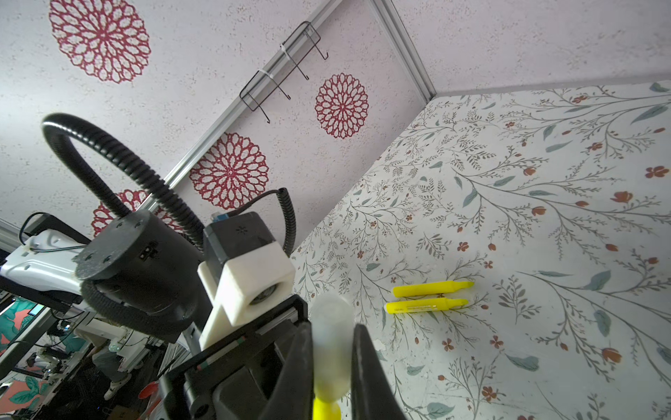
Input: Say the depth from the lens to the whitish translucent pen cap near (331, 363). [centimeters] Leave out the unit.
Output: 8.1
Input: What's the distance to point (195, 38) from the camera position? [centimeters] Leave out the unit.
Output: 55.3
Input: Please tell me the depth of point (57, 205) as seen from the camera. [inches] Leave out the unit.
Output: 22.7
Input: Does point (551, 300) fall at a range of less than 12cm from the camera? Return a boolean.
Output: False
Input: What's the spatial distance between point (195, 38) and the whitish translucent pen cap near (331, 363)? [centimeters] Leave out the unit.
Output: 71.1
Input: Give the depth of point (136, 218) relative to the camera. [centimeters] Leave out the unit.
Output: 17.4
